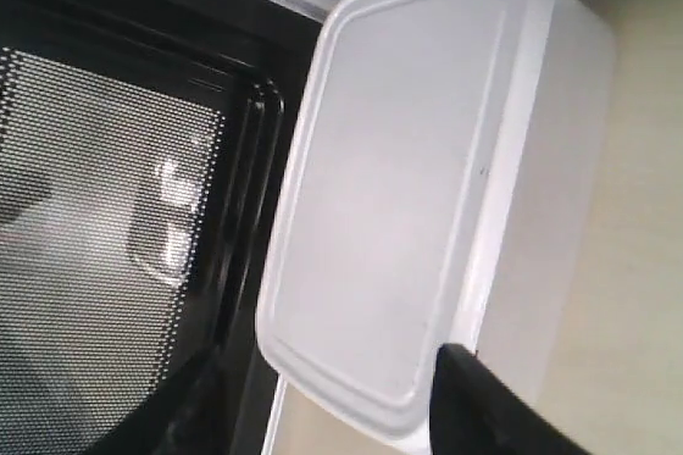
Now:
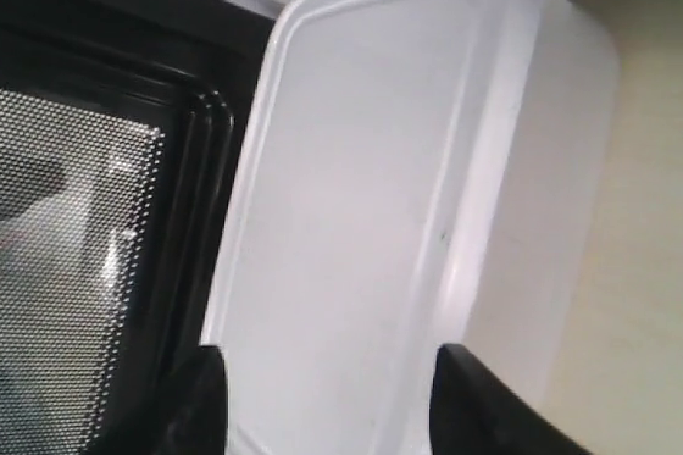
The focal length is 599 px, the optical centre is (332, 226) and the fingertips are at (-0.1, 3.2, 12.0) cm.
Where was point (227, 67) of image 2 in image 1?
[280, 61]
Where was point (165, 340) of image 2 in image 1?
[219, 309]
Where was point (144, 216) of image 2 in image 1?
[206, 193]
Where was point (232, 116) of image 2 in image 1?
[282, 101]
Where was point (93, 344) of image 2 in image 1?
[148, 321]
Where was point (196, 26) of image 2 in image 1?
[256, 24]
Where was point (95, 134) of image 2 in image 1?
[165, 115]
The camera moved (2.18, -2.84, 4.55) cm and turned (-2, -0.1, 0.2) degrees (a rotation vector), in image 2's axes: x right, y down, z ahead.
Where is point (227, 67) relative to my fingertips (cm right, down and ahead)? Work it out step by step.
Match in image 1: (280, 61)
Lens distortion: small
Corrected for the turn = (280, 61) rotated by (2, 0.1, -0.2) degrees = (280, 38)
Shift in x = 280 - 227 = 53 px
Pixels from centre = 280 - 332 = -52 px
Depth = (focal length * move right - pixels from centre * move ahead) / shift = (599 * 2.18 - (-52) * 4.55) / 53 = (1305.82 - (-236.6)) / 53 = 1542.42 / 53 = 29.1 cm
Right of the camera = (x - centre x) * depth / focal length = (227 - 332) * 29.1 / 599 = -5.1 cm
Down from the camera = (y - centre y) * depth / focal length = (67 - 226) * 29.1 / 599 = -7.7 cm
From the fingertips = (right, down, depth) - fingertips = (-5.1, -7.7, 29.1) - (-0.1, 3.2, 12.0) = (-5.0, -10.9, 17.1) cm
Between the fingers? no
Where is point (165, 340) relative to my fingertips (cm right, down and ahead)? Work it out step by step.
Match in image 1: (219, 309)
Lens distortion: small
Corrected for the turn = (219, 309) rotated by (2, 0.1, -0.2) degrees = (221, 288)
Shift in x = 221 - 165 = 56 px
Pixels from centre = 221 - 332 = -111 px
Depth = (focal length * move right - pixels from centre * move ahead) / shift = (599 * 2.18 - (-111) * 4.55) / 56 = (1305.82 - (-505.05)) / 56 = 1810.87 / 56 = 32.3 cm
Right of the camera = (x - centre x) * depth / focal length = (165 - 332) * 32.3 / 599 = -9.0 cm
Down from the camera = (y - centre y) * depth / focal length = (340 - 226) * 32.3 / 599 = 6.1 cm
From the fingertips = (right, down, depth) - fingertips = (-9.0, 6.1, 32.3) - (-0.1, 3.2, 12.0) = (-8.9, 2.9, 20.3) cm
Between the fingers? no
